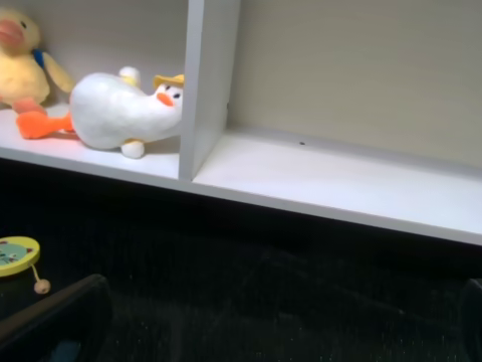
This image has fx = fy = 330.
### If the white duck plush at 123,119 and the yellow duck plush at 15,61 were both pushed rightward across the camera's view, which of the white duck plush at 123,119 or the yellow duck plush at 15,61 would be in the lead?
The white duck plush.

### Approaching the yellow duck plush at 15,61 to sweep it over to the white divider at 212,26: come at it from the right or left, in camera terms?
Left.

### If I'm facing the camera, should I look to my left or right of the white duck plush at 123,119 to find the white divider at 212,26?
Left.

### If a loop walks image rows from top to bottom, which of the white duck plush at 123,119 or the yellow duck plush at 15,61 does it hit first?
The yellow duck plush.

